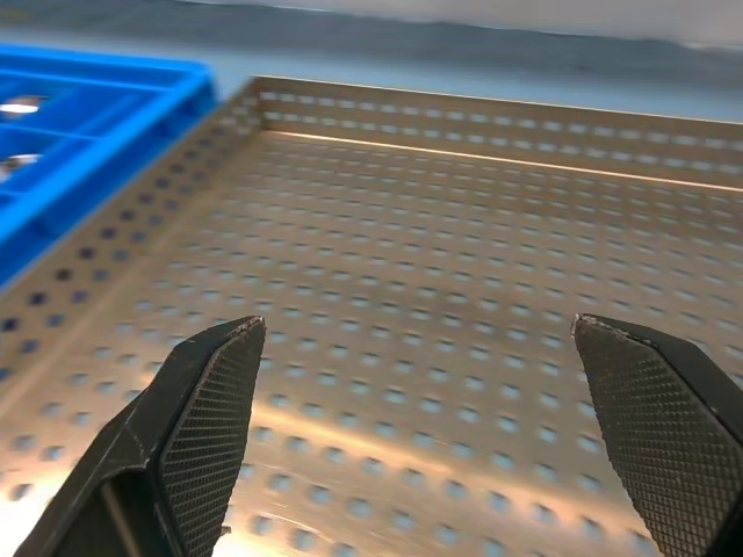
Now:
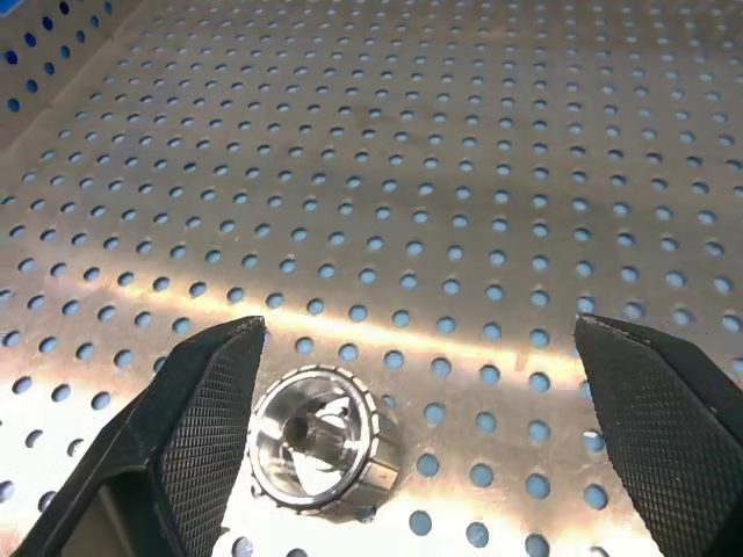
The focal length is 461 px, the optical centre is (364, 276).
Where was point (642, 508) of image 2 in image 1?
on the gripper
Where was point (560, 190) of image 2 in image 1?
hidden
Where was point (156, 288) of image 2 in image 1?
hidden
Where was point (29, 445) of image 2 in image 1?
hidden
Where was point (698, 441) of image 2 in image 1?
on the gripper
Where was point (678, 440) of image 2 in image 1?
on the gripper
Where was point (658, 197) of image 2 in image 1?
hidden
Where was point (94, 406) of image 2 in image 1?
hidden
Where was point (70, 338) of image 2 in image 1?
hidden
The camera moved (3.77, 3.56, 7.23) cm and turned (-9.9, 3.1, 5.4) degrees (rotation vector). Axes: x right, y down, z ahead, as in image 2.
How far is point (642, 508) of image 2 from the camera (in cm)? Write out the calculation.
In image 1: it moves with the camera, so can't triangulate
Depth: about 7.9 cm
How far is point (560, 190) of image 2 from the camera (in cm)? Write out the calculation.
In image 1: hidden, so can't triangulate
Depth: about 25.0 cm
